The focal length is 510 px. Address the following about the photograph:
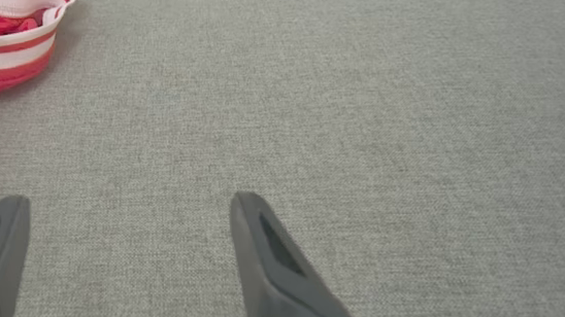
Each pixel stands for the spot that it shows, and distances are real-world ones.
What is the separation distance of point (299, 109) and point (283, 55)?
0.157 feet

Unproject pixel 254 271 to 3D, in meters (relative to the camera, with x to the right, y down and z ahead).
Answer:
(-0.005, 0.021, 0.095)

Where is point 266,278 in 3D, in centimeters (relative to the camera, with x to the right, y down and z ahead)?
(-0.3, 2.1, 9.1)

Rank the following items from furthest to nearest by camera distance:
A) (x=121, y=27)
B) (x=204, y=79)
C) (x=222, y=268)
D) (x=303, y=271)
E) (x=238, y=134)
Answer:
(x=121, y=27) > (x=204, y=79) > (x=238, y=134) > (x=222, y=268) > (x=303, y=271)

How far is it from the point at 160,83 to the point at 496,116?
0.144m

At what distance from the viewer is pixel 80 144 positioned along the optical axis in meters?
0.203

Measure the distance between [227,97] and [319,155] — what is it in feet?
0.176

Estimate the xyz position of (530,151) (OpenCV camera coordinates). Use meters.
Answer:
(0.091, -0.002, 0.221)

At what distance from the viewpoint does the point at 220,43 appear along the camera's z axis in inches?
10.78

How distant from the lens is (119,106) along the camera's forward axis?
22.5 cm

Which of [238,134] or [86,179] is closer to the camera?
[86,179]

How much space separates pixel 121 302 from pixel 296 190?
3.01 inches

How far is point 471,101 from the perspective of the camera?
0.801 feet

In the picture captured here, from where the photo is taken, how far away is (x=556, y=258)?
0.599 ft

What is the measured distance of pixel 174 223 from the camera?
177 mm

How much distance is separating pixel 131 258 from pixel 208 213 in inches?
1.31

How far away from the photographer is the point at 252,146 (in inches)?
8.28

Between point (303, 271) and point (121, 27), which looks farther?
point (121, 27)

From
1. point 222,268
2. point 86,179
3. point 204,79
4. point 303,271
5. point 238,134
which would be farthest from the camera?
point 204,79

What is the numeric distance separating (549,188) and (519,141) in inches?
1.03

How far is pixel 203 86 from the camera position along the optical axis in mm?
240

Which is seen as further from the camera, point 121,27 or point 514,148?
point 121,27

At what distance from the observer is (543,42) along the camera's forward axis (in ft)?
0.955
